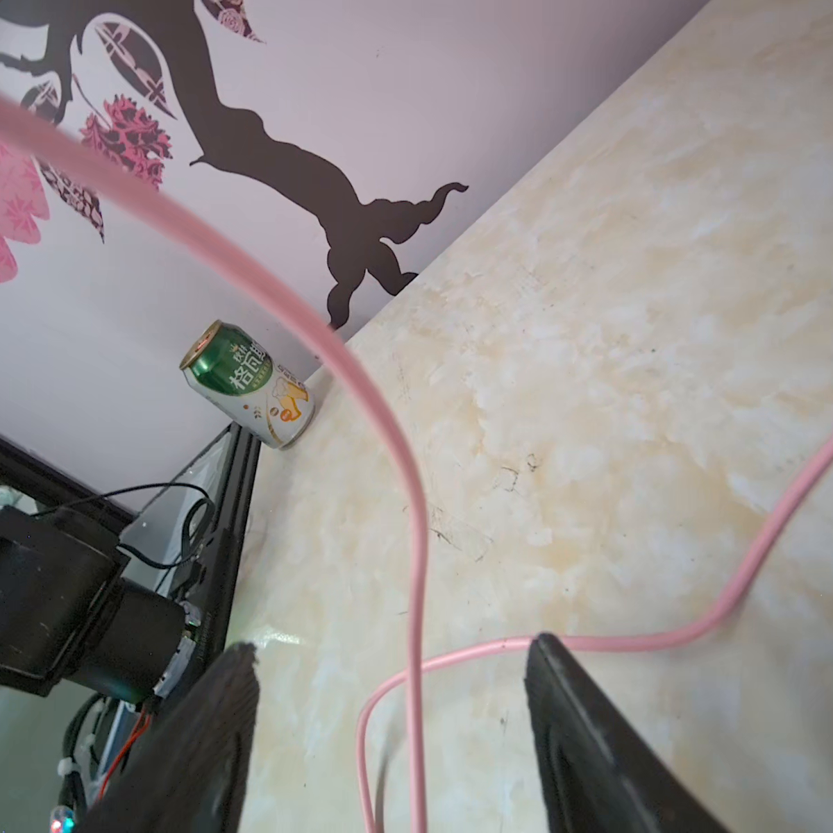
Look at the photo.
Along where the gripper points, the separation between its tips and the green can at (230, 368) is 30.2 centimeters.
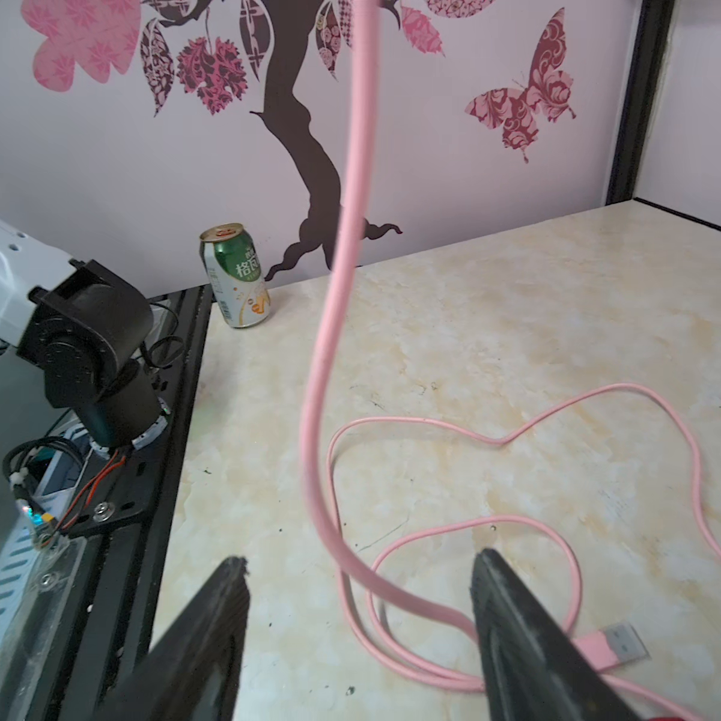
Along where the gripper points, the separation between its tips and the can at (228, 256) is 40.8 centimeters.
